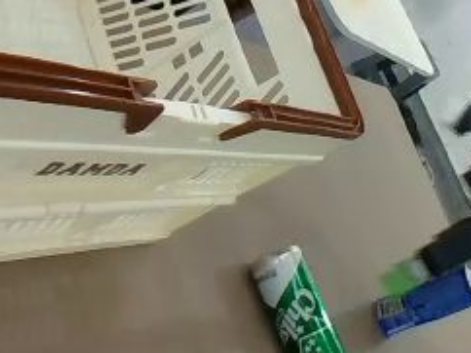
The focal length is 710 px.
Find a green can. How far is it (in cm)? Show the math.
Location: (314, 352)
Edge pixels: (277, 329), (324, 309)
Size in pixels = √((324 - 277)² + (329 - 309)²) = 51 px
Physical size ≈ 4.9 cm
Depth = focal length · physical size / size in pixels = 710 · 4.9 / 51 = 68.2 cm
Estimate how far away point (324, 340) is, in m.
0.645
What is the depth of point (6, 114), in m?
0.233
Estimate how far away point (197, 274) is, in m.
0.597
